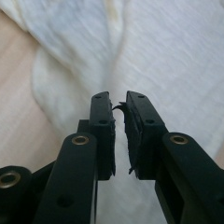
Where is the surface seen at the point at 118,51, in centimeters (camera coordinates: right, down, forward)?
(0.5, -5.1, 17.3)

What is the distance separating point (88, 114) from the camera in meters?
0.15

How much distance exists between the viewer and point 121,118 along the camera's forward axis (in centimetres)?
15.0

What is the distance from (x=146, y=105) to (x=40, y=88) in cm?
9.0

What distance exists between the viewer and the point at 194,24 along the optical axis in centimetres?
19.9

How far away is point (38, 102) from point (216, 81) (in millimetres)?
149

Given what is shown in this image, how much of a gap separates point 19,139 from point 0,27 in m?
0.10

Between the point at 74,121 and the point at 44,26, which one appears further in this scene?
the point at 44,26

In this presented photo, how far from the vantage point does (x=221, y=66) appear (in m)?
0.19

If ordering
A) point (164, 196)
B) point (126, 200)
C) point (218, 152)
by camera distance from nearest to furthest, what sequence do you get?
1. point (164, 196)
2. point (126, 200)
3. point (218, 152)

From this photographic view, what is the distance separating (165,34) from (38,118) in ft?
0.44

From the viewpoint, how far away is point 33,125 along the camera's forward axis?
13.9 centimetres

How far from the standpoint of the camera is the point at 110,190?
13.3 centimetres

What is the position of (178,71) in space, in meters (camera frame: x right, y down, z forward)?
(0.057, -0.035, 0.176)

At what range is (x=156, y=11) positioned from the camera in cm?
19.7

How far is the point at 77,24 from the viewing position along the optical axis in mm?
176

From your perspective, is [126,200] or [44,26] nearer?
[126,200]
